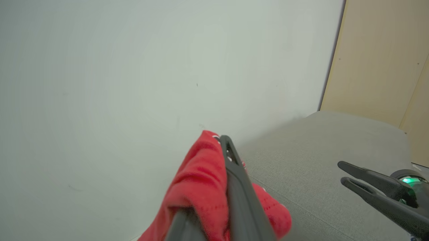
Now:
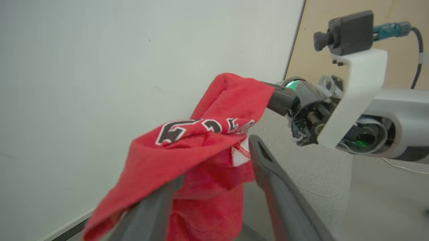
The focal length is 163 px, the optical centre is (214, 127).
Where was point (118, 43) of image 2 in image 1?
[173, 85]
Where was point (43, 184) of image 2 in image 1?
[99, 210]
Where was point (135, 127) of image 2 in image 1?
[180, 158]
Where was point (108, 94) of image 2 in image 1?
[161, 129]
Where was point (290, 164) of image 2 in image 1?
[345, 209]
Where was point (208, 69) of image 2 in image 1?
[248, 102]
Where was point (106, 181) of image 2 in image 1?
[150, 208]
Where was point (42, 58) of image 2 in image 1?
[114, 102]
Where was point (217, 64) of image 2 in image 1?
[256, 97]
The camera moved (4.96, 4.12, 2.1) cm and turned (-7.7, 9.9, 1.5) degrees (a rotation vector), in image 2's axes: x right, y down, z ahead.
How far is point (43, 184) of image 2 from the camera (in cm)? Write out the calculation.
In image 1: (99, 210)
Lens distortion: too large to triangulate
Depth by eye ≈ 42.2 cm
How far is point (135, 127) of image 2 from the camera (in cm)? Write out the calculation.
In image 1: (180, 158)
Lens distortion: small
Without the rotation = (180, 158) rotated by (7.7, -9.9, -1.5) degrees = (151, 138)
Disparity in x = 151 - 135 = 16 px
Pixels from centre = 151 - 214 = -63 px
Depth = (focal length * move right - pixels from centre * move ahead) / disparity = (163 * 4.96 - (-63) * 2.1) / 16 = (808.48 - (-132.3)) / 16 = 940.78 / 16 = 58.8 cm
